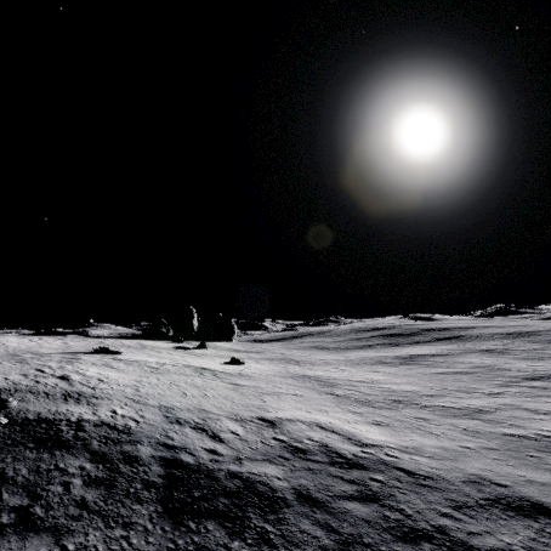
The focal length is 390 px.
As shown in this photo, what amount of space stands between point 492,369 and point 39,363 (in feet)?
128

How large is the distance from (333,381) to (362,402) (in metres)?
8.26

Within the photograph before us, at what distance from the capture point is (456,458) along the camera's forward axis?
15302mm

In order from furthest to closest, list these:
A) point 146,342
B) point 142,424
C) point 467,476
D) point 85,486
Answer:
point 146,342
point 142,424
point 467,476
point 85,486

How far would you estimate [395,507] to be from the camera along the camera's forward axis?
11.6m

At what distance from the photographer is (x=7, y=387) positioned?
1943 cm

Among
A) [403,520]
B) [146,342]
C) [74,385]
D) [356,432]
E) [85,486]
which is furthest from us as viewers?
[146,342]

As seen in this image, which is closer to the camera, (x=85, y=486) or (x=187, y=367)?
(x=85, y=486)

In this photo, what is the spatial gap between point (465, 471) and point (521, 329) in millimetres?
72003

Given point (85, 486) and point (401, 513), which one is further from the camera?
point (85, 486)

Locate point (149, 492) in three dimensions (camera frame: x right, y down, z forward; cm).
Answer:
(-379, 661, 1214)

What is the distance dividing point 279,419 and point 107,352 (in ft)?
86.4

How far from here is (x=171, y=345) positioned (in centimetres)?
6103

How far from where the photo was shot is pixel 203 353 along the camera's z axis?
53.5 m

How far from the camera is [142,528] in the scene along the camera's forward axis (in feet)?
34.4

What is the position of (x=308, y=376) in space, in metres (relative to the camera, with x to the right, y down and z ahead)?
(3.05, 9.13, 34.77)

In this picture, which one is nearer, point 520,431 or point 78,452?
point 78,452

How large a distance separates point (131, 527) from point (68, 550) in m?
1.48

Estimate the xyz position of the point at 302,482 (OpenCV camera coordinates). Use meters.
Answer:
(0.94, 6.95, 13.14)

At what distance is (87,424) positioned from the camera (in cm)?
1635

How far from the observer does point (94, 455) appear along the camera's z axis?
13.9 metres

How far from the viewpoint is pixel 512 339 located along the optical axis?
62.5m

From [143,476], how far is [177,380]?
12543 millimetres
